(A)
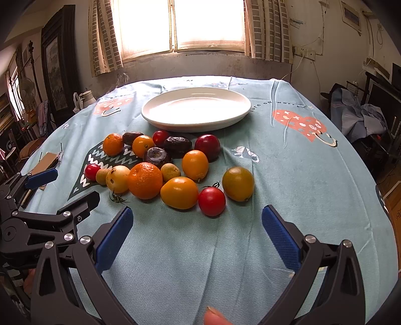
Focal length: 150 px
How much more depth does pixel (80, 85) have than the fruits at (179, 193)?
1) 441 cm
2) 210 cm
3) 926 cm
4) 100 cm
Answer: 4
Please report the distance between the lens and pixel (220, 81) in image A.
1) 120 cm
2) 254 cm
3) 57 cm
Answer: 3
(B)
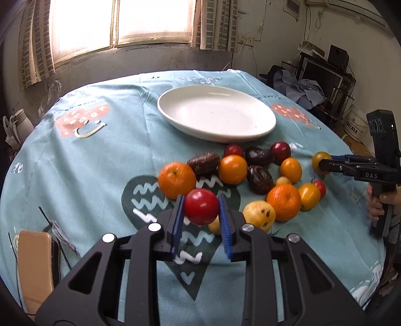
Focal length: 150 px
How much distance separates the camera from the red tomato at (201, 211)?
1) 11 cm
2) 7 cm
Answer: 1
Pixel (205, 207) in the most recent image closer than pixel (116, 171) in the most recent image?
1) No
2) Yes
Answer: 2
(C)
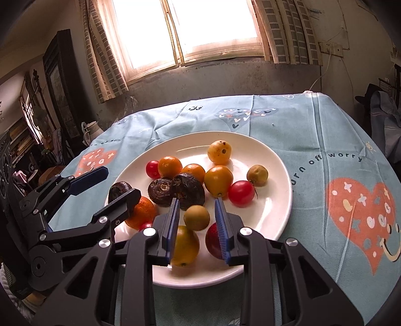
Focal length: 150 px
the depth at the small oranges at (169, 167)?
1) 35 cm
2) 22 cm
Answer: 2
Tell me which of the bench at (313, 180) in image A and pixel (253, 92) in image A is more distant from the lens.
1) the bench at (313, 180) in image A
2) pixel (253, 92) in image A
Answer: 2
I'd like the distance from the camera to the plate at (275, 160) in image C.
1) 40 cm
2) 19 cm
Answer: 2
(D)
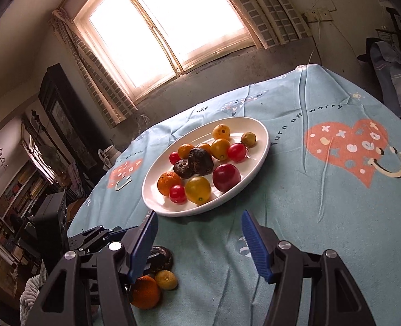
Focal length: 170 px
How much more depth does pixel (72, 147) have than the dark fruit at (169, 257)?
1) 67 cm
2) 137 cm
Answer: 2
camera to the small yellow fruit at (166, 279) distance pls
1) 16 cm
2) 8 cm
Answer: 1
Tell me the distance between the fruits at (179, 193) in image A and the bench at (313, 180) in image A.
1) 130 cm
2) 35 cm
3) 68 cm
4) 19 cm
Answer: 4
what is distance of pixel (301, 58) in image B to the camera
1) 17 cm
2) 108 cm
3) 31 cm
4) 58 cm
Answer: 2
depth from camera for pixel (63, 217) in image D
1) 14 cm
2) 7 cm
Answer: 1
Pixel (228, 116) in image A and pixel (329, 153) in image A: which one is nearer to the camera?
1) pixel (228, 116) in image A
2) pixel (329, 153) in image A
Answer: 2
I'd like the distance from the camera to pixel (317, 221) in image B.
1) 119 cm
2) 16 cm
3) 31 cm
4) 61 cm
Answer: 2
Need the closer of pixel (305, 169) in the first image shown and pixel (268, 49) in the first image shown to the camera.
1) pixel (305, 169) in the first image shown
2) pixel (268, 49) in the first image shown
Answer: 1
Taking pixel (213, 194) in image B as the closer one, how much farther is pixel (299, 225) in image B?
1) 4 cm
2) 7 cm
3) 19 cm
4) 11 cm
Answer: 1
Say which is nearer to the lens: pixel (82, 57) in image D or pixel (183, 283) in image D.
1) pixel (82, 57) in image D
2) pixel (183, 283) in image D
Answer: 2
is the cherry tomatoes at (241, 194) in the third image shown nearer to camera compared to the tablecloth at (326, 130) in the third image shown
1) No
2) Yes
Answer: 2
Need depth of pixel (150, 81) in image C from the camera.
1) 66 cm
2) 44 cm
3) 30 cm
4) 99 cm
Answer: 4
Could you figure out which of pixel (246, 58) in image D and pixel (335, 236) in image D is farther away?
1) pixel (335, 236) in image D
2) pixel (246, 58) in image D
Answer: 2
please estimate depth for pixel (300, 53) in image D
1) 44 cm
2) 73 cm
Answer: 2
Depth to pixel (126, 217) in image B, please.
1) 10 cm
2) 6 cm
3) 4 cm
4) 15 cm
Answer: 4
